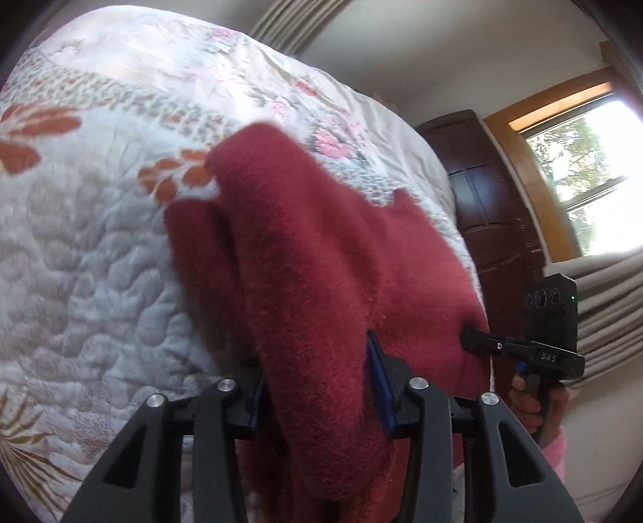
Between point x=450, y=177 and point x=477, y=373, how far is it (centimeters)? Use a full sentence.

The distance separating point x=477, y=373 and point x=450, y=177 is roughly 122.9 cm.

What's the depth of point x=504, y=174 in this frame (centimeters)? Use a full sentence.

In camera coordinates, point x=504, y=174 has a depth of 91.4 cm.

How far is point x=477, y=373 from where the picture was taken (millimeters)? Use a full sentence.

The distance between the lens and point x=477, y=373 is 169 mm.

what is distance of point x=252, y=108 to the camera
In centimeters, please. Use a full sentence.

In camera coordinates, point x=252, y=108 has a depth of 51.4 cm.

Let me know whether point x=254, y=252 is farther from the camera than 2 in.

yes

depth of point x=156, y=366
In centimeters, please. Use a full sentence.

The camera sees point x=156, y=366 at a depth of 9.4 cm.

